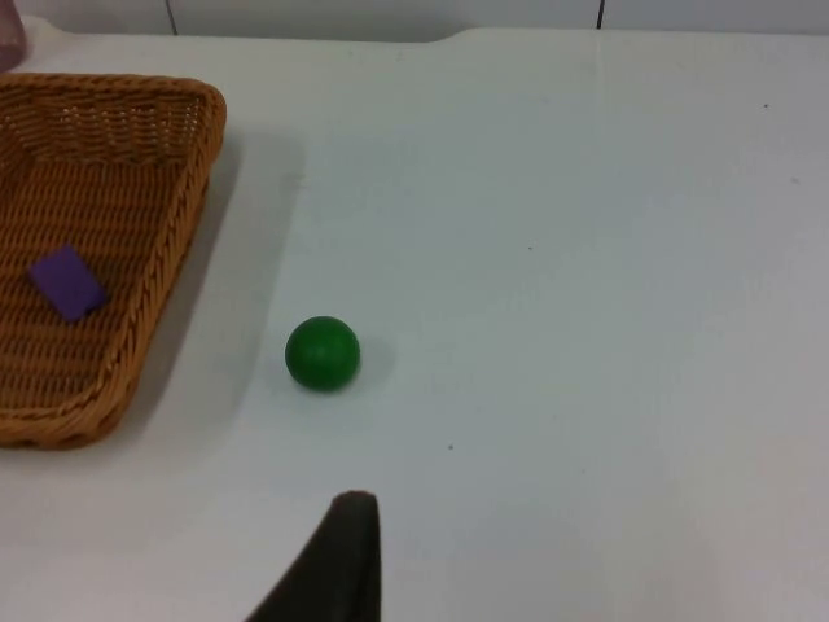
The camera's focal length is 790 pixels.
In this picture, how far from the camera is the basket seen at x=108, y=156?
It's roughly 0.604 meters from the lens.
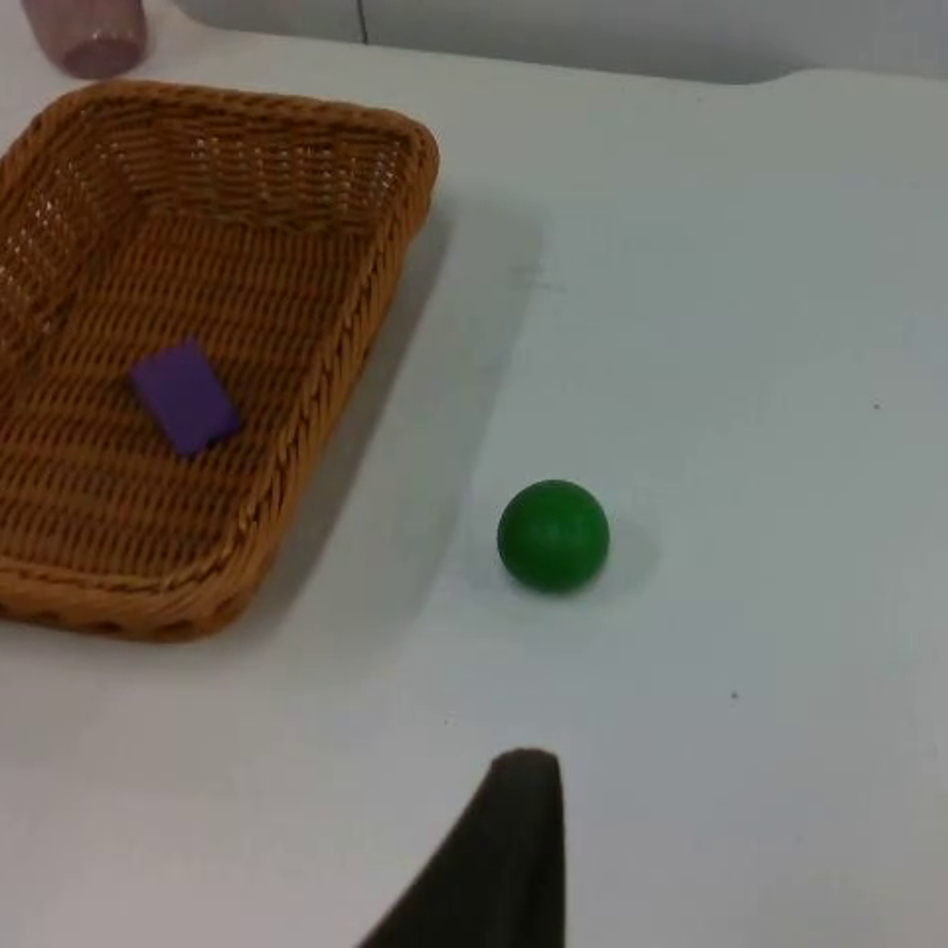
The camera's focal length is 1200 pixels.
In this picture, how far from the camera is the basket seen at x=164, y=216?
It's roughly 0.619 meters from the lens.
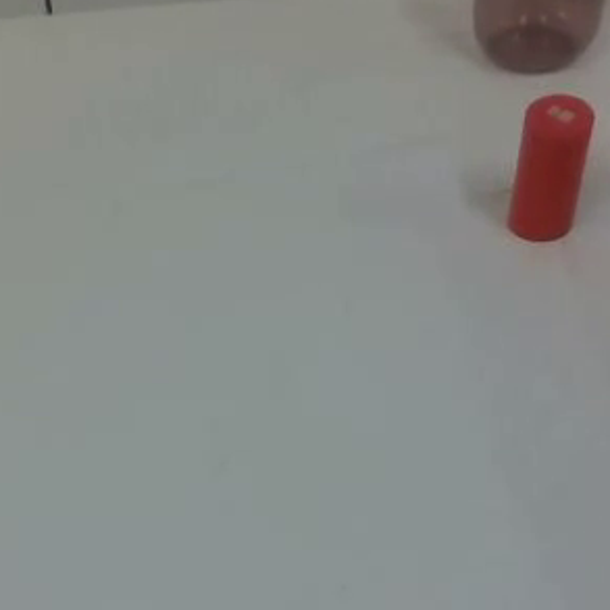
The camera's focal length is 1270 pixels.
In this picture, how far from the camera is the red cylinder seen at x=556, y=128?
It's roughly 0.559 meters from the lens.
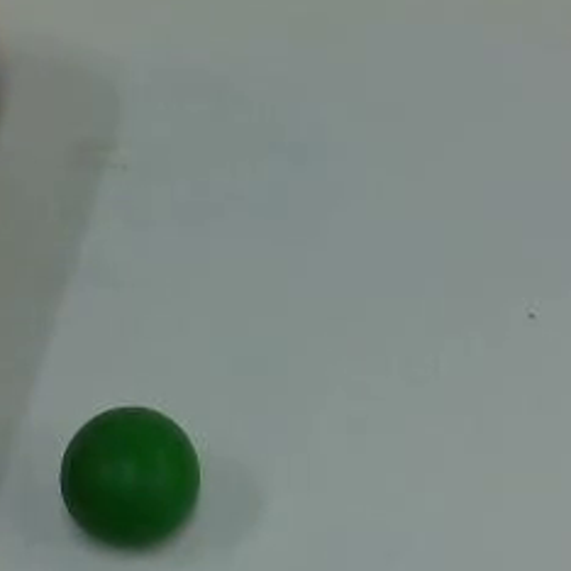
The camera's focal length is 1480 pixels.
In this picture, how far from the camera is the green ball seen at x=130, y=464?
It's roughly 0.452 meters from the lens.
